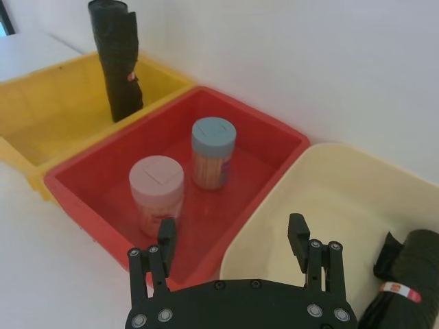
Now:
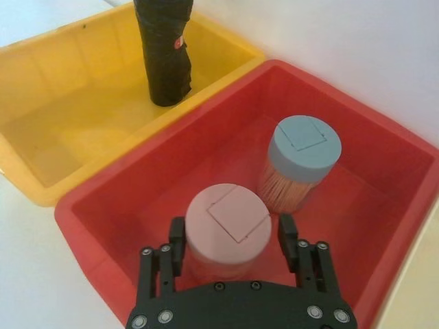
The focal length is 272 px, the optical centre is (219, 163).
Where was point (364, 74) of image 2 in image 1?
[257, 91]
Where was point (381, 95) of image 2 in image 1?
[270, 105]
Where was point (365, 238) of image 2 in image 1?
hidden
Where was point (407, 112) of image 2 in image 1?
[286, 114]
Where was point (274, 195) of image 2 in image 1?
[200, 173]
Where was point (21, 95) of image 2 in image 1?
[10, 118]
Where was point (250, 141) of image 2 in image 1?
[188, 145]
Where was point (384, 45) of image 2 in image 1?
[263, 72]
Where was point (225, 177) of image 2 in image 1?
hidden
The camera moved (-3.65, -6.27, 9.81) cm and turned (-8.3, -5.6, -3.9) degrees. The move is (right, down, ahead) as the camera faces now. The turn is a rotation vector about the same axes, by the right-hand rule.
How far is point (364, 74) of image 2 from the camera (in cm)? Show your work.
Same point in image 1: (257, 91)
Lens distortion: small
Without the rotation = (257, 91) rotated by (8.3, 5.6, 3.9) degrees = (294, 49)
Disparity in x = 294 − 364 = -70 px
Pixels from centre = 294 − 219 = 75 px
Depth = (focal length × move right − pixels from centre × move ahead) / disparity = (272 × (-3.65) − 75 × 9.81) / (-70) = (-992.8 − 735.75) / (-70) = -1728.55 / (-70) = 24.7 cm
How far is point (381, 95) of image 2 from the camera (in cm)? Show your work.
Same point in image 1: (270, 105)
Lens distortion: small
Without the rotation = (270, 105) rotated by (8.3, 5.6, 3.9) degrees = (307, 65)
Disparity in x = 307 − 381 = -74 px
Pixels from centre = 307 − 219 = 88 px
Depth = (focal length × move right − pixels from centre × move ahead) / disparity = (272 × (-3.65) − 88 × 9.81) / (-74) = (-992.8 − 863.28) / (-74) = -1856.08 / (-74) = 25.1 cm
